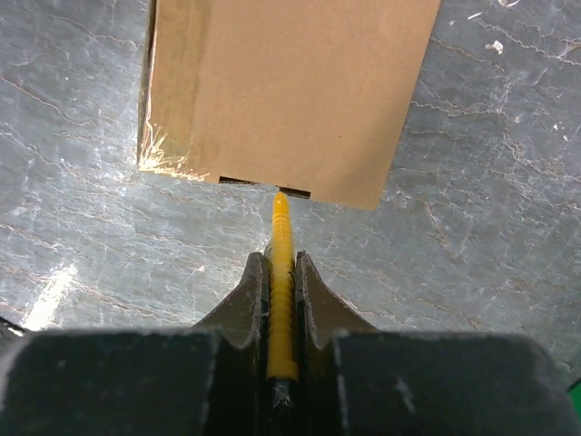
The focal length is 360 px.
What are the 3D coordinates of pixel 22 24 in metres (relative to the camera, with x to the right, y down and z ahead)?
(-0.153, -0.111, 0.202)

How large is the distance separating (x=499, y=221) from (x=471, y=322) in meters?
0.080

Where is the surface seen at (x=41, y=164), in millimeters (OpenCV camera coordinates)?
(-160, -35, 226)

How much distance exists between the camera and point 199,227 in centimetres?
24.1

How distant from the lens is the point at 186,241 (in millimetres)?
244

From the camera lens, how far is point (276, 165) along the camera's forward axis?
0.193 m

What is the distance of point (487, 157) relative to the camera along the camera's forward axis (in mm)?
227

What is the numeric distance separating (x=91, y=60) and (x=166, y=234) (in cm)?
11.5

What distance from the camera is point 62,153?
8.84 inches

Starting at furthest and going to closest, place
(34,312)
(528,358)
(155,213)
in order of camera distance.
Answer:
(34,312) > (155,213) > (528,358)

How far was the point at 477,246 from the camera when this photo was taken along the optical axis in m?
0.247

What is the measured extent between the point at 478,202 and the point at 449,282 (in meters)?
0.061

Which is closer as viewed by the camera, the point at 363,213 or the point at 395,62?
the point at 395,62

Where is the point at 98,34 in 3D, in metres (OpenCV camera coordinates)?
(-0.110, -0.107, 0.204)

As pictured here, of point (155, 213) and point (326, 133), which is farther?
point (155, 213)

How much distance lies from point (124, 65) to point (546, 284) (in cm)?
32.1

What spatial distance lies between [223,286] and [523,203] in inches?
8.42

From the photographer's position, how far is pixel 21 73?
21.0cm

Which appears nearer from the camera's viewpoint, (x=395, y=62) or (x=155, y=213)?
(x=395, y=62)

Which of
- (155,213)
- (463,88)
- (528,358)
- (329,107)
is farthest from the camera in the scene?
(155,213)

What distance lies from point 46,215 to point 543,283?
1.158 ft

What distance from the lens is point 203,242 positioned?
0.244m

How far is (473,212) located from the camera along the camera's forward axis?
239mm
